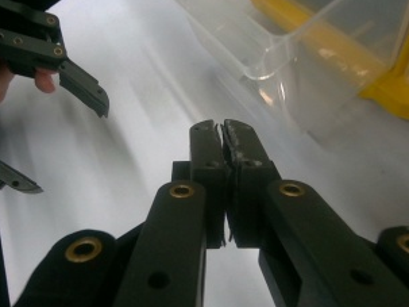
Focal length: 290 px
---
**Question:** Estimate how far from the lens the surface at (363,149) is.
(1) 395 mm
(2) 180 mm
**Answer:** 2

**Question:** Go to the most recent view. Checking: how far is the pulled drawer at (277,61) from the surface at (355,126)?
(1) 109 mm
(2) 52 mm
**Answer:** 1

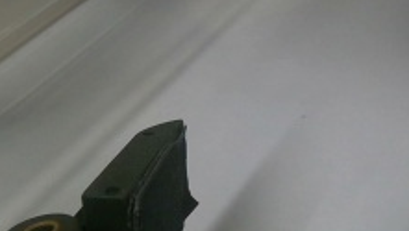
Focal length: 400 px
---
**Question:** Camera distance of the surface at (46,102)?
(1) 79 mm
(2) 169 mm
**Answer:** 2

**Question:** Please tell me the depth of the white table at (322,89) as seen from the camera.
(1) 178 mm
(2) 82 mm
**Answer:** 1

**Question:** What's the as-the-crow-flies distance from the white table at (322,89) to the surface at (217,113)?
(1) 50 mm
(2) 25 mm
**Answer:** 1

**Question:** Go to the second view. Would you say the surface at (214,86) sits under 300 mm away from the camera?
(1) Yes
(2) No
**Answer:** 1

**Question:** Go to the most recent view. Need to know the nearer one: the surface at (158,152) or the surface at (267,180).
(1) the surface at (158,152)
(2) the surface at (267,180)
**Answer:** 1

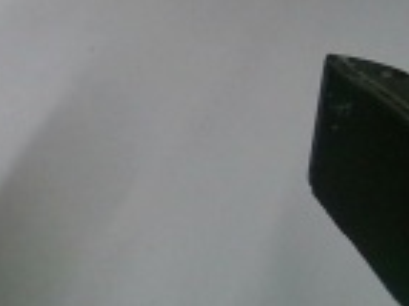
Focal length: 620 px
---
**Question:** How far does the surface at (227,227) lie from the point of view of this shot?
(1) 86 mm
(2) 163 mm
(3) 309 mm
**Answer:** 2

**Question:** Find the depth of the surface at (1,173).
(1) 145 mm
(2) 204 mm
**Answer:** 1

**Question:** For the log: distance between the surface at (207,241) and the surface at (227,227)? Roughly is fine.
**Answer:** 7 mm

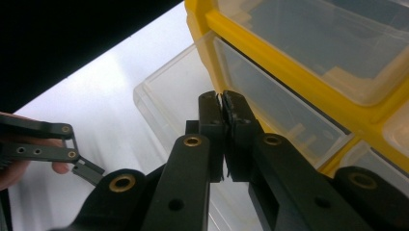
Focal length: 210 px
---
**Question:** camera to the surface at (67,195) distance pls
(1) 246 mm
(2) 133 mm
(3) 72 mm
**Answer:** 1

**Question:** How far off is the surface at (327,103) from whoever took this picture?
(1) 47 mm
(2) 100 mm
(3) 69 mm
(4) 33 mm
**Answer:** 2

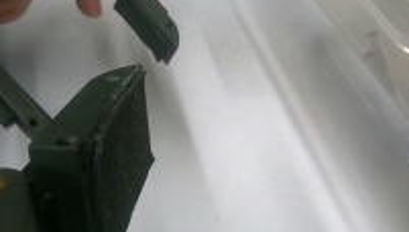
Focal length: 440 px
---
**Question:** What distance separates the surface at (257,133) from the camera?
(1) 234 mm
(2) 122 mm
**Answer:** 1

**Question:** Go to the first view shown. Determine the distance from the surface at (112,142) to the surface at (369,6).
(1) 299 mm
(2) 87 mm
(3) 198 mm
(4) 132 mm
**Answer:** 3

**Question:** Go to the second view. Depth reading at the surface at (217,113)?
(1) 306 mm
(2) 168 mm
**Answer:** 2

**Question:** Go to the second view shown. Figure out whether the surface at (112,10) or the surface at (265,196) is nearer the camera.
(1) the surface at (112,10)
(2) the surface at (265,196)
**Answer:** 2

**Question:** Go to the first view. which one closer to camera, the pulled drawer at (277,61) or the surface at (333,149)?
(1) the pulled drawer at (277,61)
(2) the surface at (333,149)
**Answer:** 1

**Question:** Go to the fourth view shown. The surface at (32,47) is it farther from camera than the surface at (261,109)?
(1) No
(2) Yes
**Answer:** 2

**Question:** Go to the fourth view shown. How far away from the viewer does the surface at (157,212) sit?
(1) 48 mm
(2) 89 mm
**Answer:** 1

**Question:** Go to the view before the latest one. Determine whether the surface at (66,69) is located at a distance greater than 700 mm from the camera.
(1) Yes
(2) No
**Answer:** 2

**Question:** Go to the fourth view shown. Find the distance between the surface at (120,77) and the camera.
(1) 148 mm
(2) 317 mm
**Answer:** 2

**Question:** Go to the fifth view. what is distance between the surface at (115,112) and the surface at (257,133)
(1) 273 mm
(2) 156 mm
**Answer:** 2

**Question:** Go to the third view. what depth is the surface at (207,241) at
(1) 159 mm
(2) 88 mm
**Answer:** 1

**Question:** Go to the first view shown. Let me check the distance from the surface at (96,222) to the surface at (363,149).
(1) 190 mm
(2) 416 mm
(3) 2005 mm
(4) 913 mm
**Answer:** 1

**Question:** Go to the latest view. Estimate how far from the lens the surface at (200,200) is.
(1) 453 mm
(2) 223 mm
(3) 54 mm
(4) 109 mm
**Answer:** 2

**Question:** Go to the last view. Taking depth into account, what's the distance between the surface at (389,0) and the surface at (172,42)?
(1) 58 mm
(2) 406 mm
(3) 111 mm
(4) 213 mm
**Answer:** 3

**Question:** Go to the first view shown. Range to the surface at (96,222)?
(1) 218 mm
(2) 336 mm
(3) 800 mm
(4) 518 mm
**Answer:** 1

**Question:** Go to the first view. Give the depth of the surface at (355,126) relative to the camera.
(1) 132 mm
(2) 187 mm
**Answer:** 2

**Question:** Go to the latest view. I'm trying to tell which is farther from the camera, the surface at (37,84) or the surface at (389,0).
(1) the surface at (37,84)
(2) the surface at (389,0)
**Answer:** 1

